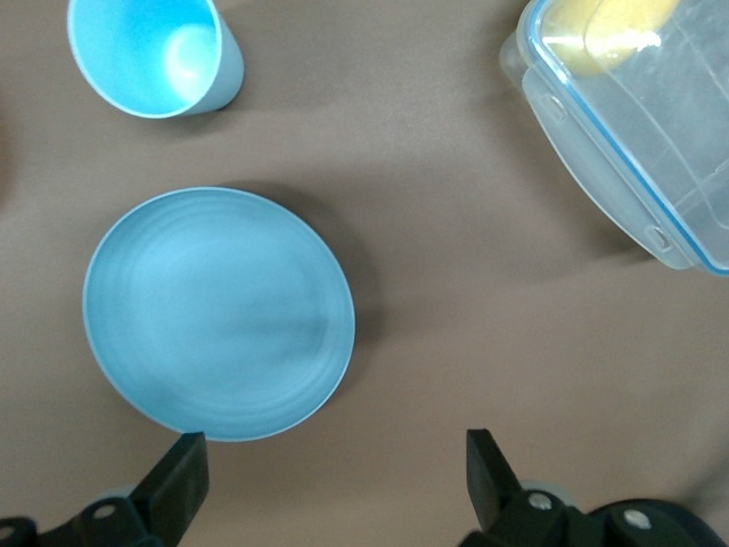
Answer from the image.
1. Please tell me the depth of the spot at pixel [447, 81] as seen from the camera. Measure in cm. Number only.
30.2
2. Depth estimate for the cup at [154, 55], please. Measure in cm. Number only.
28.6
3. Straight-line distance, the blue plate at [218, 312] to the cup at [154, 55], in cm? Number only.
18.5
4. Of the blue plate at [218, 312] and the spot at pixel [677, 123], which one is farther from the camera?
blue plate at [218, 312]
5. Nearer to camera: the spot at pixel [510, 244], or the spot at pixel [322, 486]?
spot at pixel [510, 244]
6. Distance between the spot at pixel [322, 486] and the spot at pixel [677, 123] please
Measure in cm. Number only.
37.5
